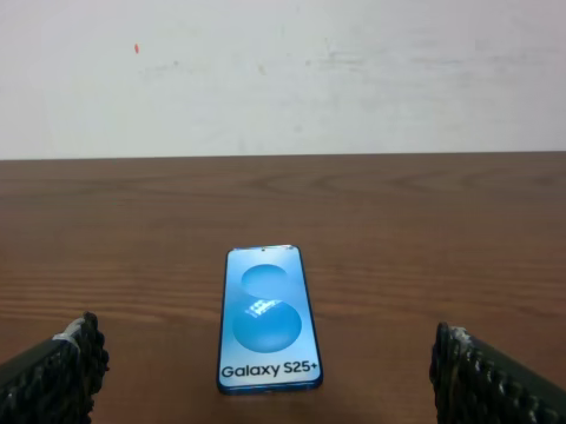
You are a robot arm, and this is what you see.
**depth check: the spot at [181, 121] beyond the spot at [136, 392]? Return a boolean.**
True

**Could you work out the distance between the spot at [181, 121] and the spot at [244, 31]?**
Approximately 16 cm.

**Pick the farther one: the spot at [423, 26] or the spot at [426, 245].**
The spot at [423, 26] is the more distant one.

**Tell me how far into the scene the spot at [539, 178] sits, measured from the camera.**
Roughly 54 cm.

**How far is the spot at [244, 31] from where the picture was taken?**
The depth is 52 cm.

**camera to the spot at [373, 21] distance pls**
Around 52 cm.

